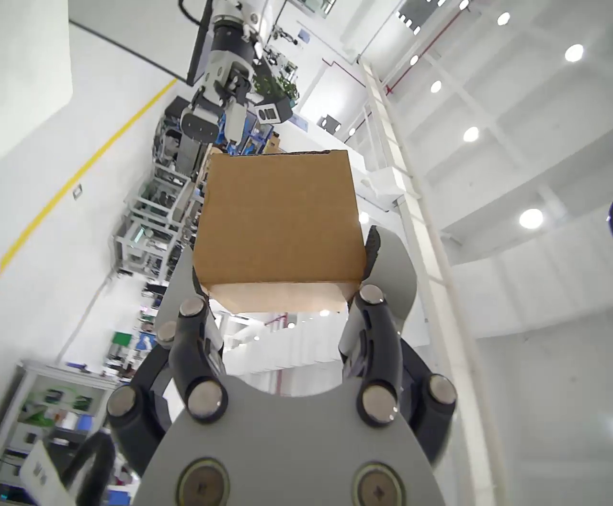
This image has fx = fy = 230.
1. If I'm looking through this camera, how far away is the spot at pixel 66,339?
approximately 2.85 metres
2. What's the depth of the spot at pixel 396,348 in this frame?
approximately 0.07 metres
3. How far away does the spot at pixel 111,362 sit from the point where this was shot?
approximately 4.91 metres
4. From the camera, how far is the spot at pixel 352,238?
approximately 0.11 metres
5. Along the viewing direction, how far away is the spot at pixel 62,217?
approximately 1.90 metres
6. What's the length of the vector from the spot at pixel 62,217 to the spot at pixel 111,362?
approximately 4.62 metres
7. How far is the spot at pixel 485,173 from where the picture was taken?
approximately 3.51 metres
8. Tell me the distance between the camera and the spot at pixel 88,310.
approximately 3.30 metres
